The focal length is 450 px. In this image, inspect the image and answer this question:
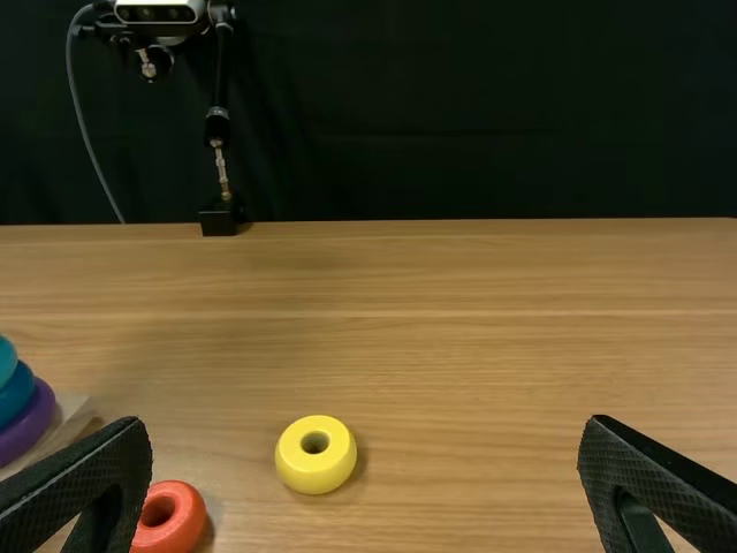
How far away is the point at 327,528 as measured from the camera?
0.795ft

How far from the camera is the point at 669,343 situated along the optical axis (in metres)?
0.37

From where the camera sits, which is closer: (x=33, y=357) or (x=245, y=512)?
(x=245, y=512)

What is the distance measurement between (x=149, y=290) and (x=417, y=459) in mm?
342

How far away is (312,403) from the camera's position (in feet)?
1.07

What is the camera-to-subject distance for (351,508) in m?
0.25

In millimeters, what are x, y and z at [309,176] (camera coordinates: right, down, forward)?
(-84, -165, 727)

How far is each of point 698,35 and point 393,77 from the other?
1.330 ft

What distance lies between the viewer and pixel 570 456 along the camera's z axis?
0.28 metres

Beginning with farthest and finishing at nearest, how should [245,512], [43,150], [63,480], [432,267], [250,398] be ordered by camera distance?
[43,150]
[432,267]
[250,398]
[245,512]
[63,480]

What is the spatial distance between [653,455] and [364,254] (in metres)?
0.47

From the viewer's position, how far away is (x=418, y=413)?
31.3 centimetres

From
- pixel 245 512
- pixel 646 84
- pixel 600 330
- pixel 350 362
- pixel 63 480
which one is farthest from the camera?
pixel 646 84

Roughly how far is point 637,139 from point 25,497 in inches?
30.80

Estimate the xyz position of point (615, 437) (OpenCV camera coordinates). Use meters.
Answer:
(0.046, 0.029, 0.081)

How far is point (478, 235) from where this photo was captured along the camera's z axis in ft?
1.87

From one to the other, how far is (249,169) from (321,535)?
606 mm

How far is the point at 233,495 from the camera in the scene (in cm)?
26.1

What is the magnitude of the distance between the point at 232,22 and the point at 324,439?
24.01 inches

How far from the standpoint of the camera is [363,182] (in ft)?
2.37

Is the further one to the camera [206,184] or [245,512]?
[206,184]

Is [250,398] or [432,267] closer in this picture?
[250,398]

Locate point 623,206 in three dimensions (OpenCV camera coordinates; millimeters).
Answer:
(416, -114, 703)
